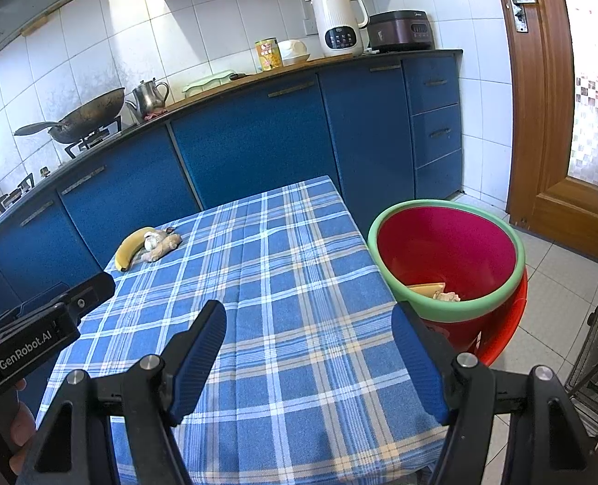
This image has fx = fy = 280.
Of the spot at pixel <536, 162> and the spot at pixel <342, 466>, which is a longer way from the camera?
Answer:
It would be the spot at pixel <536, 162>.
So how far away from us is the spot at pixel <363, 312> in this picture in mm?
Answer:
The spot at pixel <363, 312> sits about 303 mm away.
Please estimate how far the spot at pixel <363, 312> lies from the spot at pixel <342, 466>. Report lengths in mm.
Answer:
170 mm or so.
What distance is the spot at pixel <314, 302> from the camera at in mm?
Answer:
About 337 mm.
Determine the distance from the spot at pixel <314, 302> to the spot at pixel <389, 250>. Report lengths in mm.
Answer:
My estimate is 209 mm.
